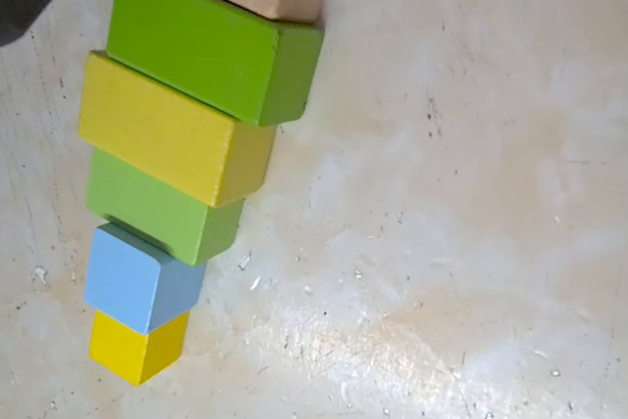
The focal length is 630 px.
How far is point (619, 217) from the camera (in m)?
0.194
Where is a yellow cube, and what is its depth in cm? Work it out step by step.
Position in the image: (202, 151)
Opposite edges: (82, 98), (264, 177)
Size in pixels = sqrt((264 - 82)^2 + (177 - 98)^2) = 198 px
Physical size ≈ 6.6 cm
Distance from the camera = focal length * physical size / size in pixels = 630 * 6.6 / 198 = 21.0 cm
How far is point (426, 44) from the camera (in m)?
0.202
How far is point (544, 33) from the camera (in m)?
0.190
